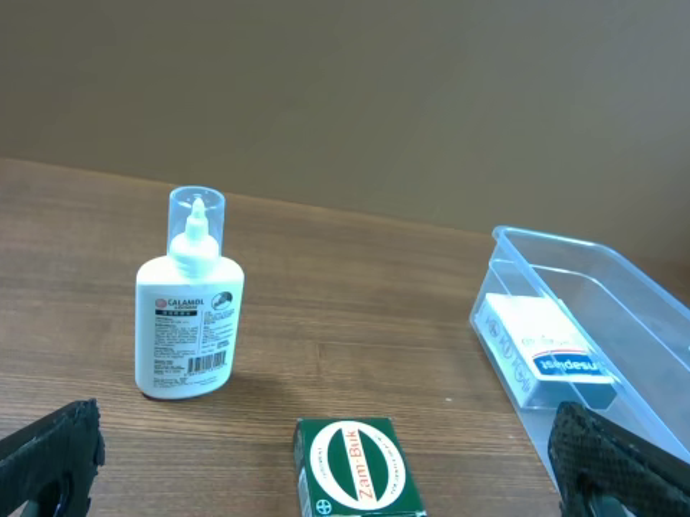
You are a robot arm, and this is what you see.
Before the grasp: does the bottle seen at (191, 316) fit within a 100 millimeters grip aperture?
Yep

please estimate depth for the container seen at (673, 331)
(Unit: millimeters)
376 millimeters

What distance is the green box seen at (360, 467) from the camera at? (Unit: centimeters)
26.3 centimeters

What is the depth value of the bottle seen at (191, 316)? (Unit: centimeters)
27.3 centimeters

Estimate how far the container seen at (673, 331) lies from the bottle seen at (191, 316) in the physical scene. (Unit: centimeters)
37.6 centimeters

